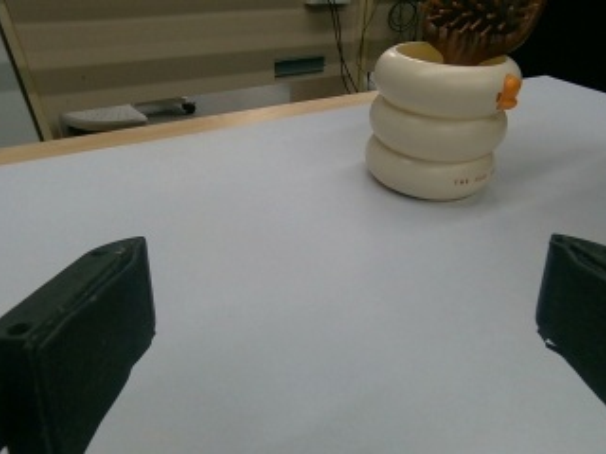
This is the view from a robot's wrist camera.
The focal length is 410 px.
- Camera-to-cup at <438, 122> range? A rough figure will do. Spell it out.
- Two hundred seventy-nine millimetres
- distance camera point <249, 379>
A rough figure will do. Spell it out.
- One hundred eighty-five millimetres
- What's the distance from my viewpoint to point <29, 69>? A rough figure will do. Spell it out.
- One thousand one hundred fifty-four millimetres
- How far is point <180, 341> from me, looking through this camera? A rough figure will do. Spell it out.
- Two hundred one millimetres
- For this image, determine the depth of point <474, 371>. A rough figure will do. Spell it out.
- One hundred ninety-one millimetres
